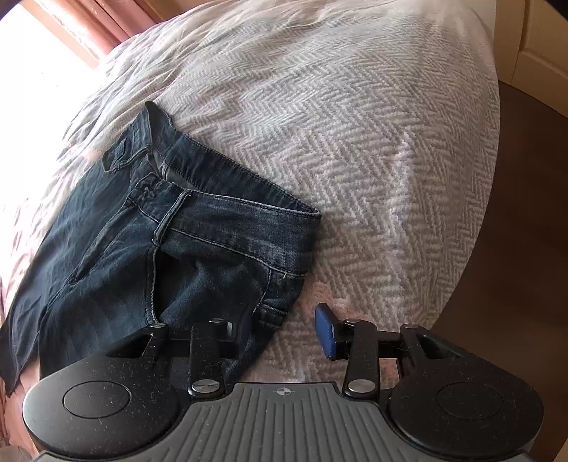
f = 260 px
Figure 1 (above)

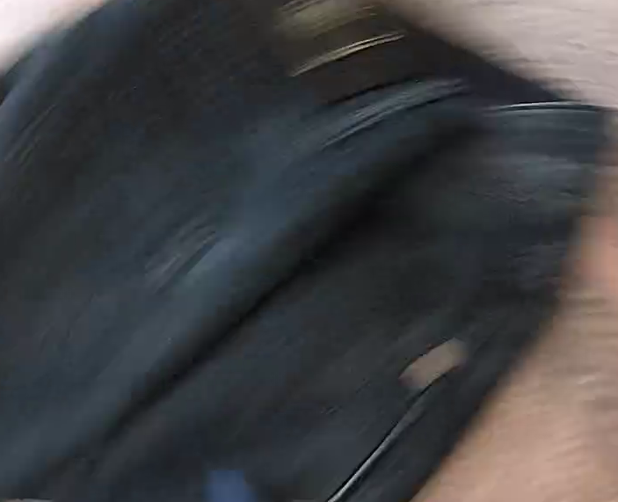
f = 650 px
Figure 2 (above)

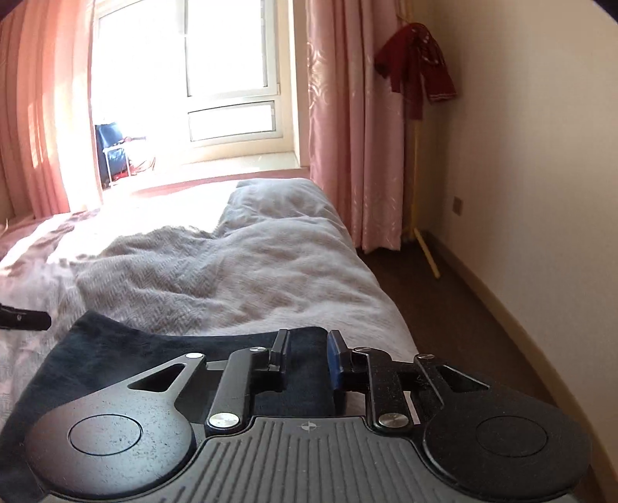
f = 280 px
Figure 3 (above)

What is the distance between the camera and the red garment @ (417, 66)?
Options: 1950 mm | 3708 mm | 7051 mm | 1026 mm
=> 1026 mm
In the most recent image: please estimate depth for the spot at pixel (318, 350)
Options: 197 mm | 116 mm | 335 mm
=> 197 mm
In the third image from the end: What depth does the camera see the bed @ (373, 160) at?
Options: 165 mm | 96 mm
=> 165 mm
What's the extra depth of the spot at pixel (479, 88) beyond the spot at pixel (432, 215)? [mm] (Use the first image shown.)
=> 24 mm
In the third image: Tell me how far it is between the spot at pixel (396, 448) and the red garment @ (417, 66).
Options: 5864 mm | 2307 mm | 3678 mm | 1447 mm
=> 1447 mm
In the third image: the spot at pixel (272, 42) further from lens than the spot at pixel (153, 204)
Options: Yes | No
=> Yes
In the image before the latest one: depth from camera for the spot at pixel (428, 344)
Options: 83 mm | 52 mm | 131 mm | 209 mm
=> 209 mm
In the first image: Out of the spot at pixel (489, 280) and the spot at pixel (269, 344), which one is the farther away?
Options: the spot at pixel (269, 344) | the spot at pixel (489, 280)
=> the spot at pixel (489, 280)
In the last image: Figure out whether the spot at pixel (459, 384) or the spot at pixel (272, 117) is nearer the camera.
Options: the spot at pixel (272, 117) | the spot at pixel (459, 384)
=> the spot at pixel (459, 384)
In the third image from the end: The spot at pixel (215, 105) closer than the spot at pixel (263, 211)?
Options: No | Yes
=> No
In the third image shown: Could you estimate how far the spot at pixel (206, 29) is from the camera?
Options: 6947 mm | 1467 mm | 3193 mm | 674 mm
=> 1467 mm
